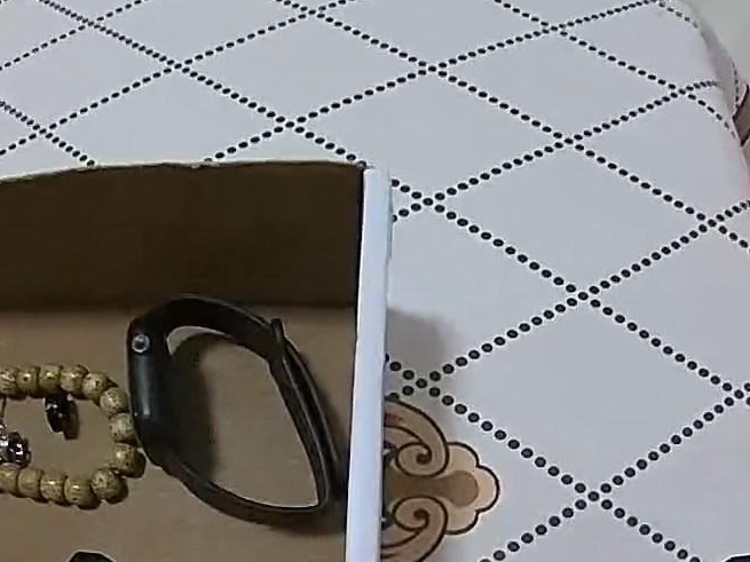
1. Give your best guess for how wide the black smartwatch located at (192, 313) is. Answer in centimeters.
5.1 cm
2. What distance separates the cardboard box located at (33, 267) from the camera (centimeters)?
19.2 cm
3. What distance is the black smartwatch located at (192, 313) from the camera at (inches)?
7.7 in
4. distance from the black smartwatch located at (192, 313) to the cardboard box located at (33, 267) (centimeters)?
5.5 cm
